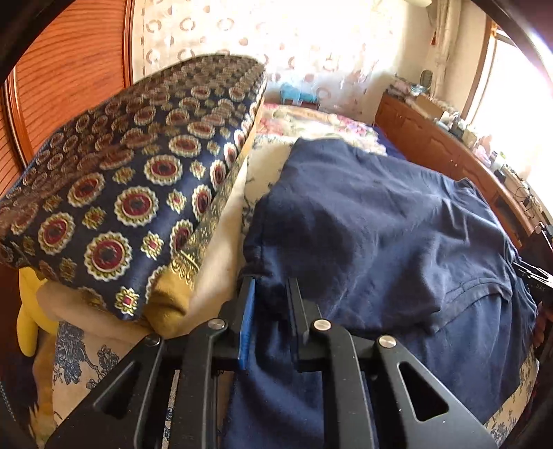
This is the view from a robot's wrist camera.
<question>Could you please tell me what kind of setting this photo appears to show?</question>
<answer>A furnished room in a home</answer>
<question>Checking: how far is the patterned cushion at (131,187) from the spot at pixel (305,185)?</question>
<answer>They're about 12.7cm apart.</answer>
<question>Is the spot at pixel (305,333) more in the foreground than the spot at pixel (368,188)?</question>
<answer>Yep</answer>
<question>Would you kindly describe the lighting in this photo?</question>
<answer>Bright light from the right</answer>
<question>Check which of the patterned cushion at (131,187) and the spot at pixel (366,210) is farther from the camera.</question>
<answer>It would be the spot at pixel (366,210).</answer>
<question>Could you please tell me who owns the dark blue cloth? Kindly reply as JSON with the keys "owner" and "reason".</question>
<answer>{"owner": null, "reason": "I can't tell who owns the cloth from the photo."}</answer>
